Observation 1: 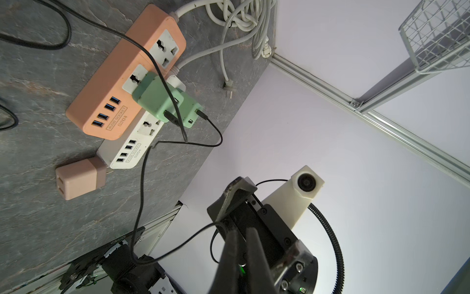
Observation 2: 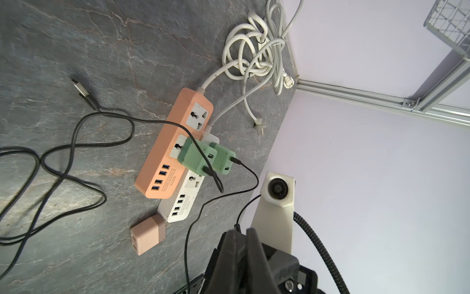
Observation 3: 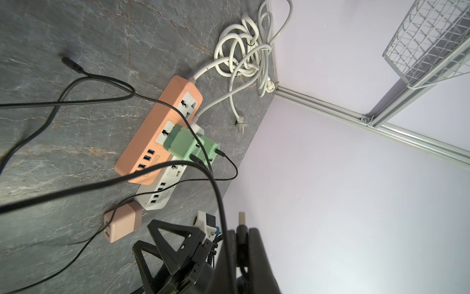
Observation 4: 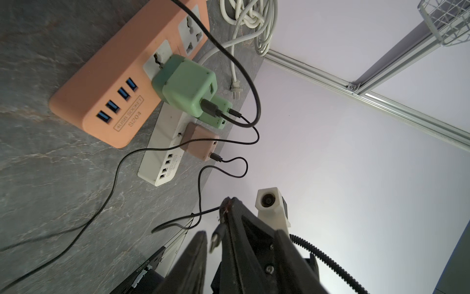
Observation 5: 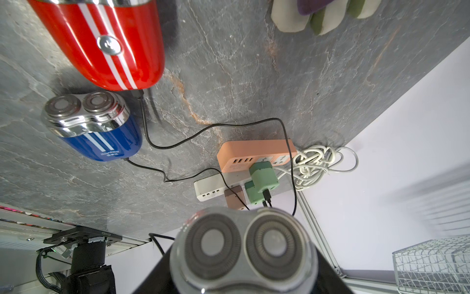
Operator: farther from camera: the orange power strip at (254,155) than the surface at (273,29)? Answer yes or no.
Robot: yes
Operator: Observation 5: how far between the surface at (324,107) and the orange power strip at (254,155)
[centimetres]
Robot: 14.8
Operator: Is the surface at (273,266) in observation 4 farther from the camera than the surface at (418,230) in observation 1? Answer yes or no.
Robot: no
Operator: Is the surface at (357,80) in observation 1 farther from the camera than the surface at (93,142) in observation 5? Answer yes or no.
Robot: yes
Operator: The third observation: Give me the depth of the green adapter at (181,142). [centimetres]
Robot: 24.0
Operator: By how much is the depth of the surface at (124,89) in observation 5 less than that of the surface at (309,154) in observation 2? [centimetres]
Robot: 55.1
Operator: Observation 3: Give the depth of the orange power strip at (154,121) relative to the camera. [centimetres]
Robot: 23.5
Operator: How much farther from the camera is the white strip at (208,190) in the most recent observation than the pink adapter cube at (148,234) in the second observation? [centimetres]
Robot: 9.2
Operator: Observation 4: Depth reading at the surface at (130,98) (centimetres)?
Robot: 13.8
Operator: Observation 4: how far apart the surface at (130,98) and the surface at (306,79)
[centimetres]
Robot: 71.6
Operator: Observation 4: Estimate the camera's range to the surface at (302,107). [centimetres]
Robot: 69.9
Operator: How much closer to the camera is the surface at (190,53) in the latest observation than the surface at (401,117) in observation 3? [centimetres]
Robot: 40.9
